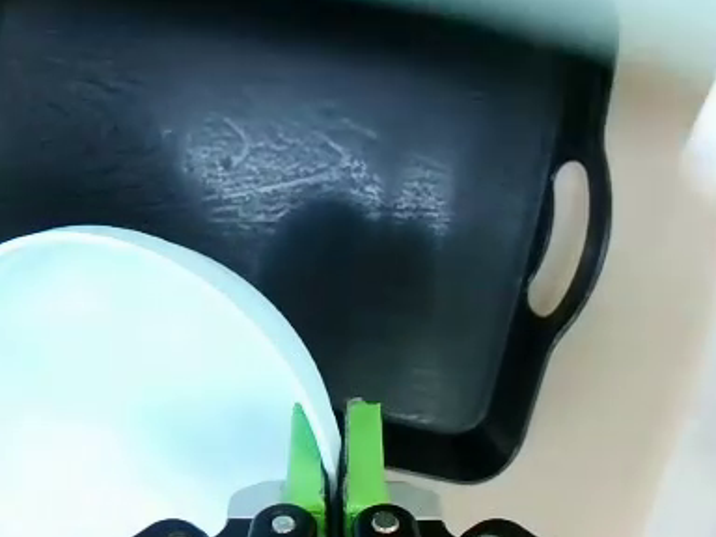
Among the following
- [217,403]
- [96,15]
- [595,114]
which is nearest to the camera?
[217,403]

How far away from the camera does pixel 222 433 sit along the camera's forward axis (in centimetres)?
16.1

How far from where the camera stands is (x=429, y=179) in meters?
0.37

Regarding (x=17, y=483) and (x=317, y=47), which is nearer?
(x=17, y=483)

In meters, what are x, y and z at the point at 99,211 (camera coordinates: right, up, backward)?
(-0.153, 0.034, -0.382)

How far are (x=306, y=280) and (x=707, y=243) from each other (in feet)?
0.79

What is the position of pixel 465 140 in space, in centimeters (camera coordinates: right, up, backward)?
(5.9, 7.0, -36.6)

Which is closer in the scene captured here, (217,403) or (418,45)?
(217,403)

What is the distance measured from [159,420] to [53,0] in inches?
12.67

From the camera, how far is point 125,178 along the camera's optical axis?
37.9 centimetres

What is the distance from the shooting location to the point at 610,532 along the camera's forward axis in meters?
0.39

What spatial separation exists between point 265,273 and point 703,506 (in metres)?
1.35

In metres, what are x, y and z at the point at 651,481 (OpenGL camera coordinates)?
(0.187, -0.135, -0.389)

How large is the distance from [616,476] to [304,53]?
1.035 feet

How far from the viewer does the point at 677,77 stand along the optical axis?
356 millimetres

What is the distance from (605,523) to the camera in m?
0.39

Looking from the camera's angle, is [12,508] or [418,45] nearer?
[12,508]

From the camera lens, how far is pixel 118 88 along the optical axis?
0.37m

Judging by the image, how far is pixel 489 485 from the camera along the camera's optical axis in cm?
39.4

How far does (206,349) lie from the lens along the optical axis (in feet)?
0.51

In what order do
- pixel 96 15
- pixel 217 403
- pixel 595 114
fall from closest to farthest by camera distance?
pixel 217 403
pixel 595 114
pixel 96 15

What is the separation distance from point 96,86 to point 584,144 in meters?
0.28

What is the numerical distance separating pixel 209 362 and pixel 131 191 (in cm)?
25.3
